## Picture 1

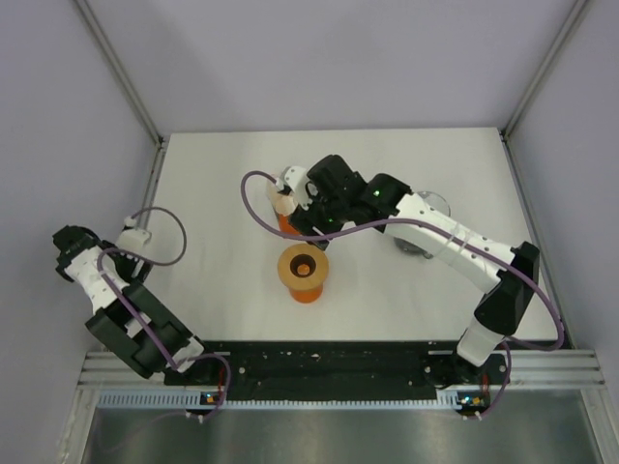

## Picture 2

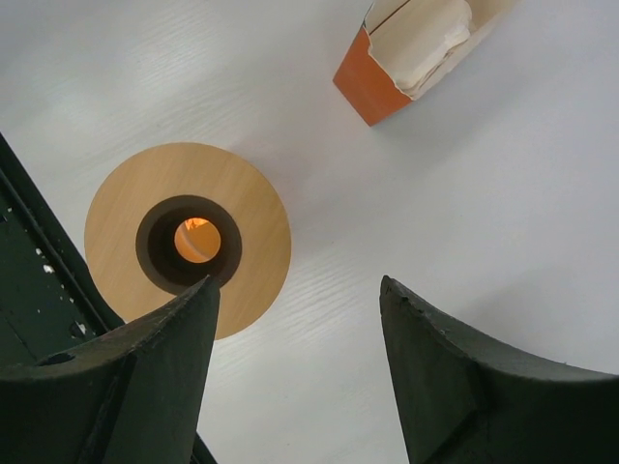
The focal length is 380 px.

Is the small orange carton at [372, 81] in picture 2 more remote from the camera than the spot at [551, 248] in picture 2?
no

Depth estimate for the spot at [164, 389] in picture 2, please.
3 in

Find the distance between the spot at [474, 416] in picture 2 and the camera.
3 in

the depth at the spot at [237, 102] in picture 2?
13 in

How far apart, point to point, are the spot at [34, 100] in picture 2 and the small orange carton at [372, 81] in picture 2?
12 in

